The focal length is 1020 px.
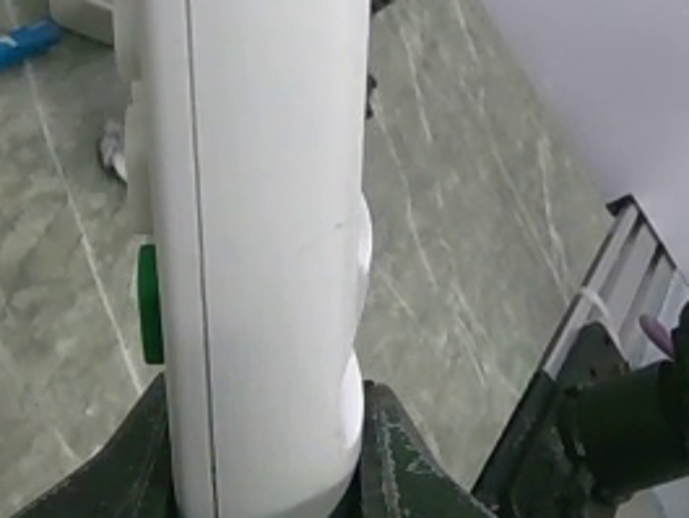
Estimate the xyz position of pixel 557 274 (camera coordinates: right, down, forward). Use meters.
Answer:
(0.136, 0.010, 0.653)

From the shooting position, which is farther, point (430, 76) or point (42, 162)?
point (430, 76)

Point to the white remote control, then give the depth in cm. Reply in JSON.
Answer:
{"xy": [258, 42], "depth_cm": 7.4}

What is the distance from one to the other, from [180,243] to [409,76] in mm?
540

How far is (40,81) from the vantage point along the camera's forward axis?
1.247ft

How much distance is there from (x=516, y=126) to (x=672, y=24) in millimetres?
149

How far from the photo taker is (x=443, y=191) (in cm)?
58.3

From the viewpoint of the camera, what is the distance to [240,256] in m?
0.083

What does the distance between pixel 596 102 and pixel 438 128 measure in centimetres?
22.7

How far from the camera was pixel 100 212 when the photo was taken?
0.376m

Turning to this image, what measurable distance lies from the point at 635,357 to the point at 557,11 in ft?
0.874

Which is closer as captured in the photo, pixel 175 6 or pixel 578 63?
pixel 175 6

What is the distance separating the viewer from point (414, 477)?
0.104 meters

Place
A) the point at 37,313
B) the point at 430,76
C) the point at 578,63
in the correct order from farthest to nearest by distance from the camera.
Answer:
the point at 578,63, the point at 430,76, the point at 37,313

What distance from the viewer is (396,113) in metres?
0.578

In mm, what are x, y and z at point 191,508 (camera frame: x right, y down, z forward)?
(-15, 24, 97)

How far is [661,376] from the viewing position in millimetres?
529

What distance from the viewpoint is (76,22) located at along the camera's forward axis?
0.397m
